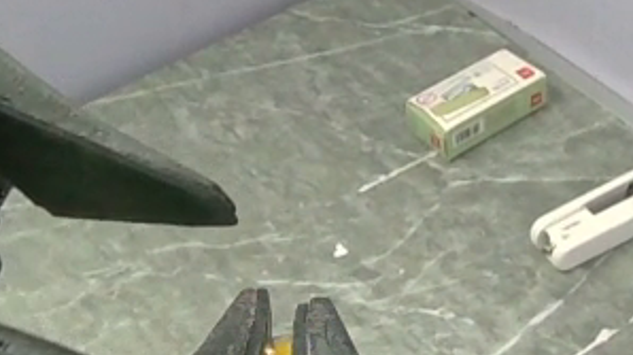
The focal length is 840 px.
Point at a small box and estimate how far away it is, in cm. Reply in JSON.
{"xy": [483, 98], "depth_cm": 70.5}
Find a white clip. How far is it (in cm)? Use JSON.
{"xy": [629, 205], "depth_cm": 61.5}
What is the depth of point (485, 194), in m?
0.680
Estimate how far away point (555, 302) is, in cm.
60.0
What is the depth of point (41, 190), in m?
0.234
